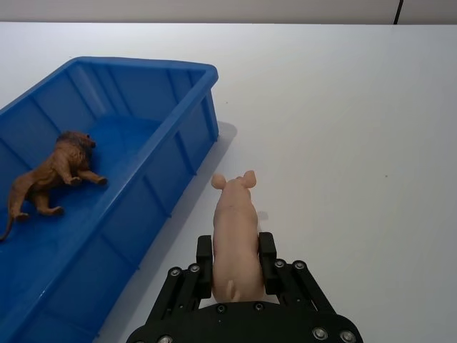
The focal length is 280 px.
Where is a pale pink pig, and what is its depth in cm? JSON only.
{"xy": [234, 215], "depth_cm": 16.8}
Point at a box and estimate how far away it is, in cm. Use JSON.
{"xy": [142, 65], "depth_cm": 27.2}
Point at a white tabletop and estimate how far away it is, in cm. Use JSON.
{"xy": [343, 128], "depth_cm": 27.9}
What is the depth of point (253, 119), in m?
0.306
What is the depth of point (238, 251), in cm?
15.4
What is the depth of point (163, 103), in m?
0.298
